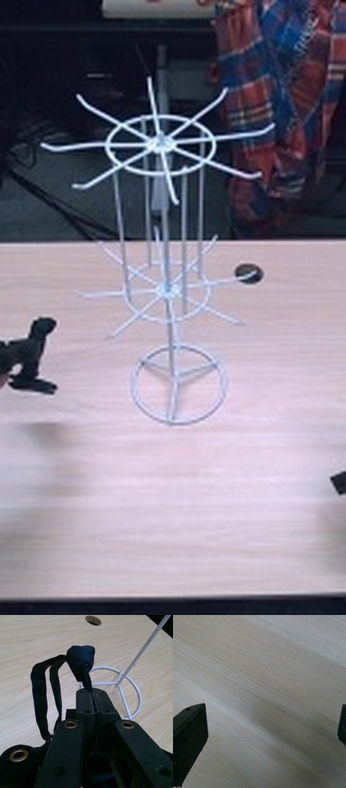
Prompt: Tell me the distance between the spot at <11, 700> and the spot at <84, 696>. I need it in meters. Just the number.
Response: 0.195

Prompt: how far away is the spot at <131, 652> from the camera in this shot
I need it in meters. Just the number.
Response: 0.433

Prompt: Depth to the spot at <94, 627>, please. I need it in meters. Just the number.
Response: 0.445

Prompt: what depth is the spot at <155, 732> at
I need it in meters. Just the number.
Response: 0.314

